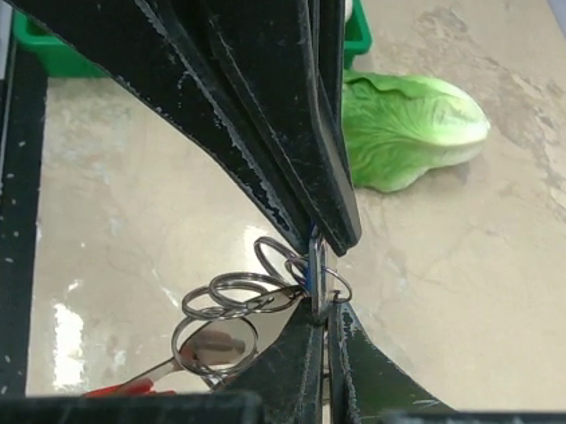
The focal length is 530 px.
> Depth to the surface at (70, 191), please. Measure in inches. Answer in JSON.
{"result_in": 21.1}
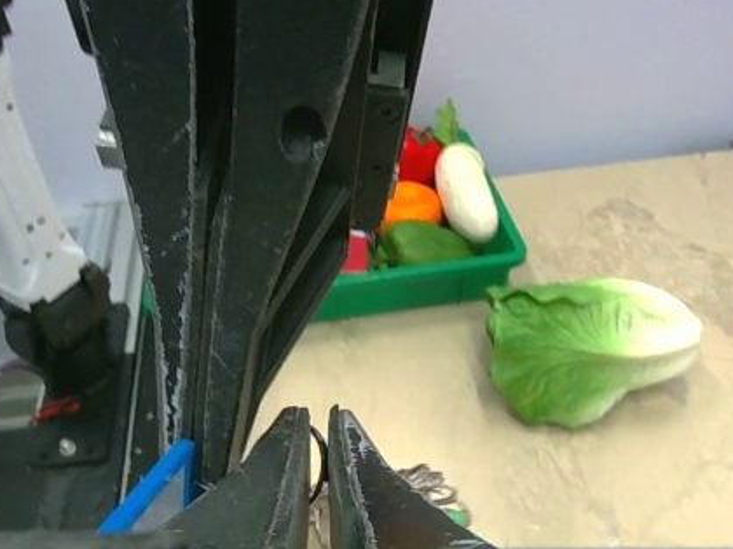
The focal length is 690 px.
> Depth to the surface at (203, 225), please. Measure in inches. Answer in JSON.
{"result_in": 5.0}
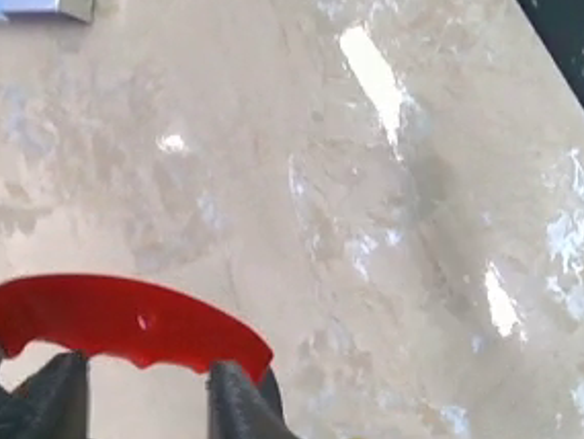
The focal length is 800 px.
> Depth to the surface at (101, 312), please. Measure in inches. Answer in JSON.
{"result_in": 9.7}
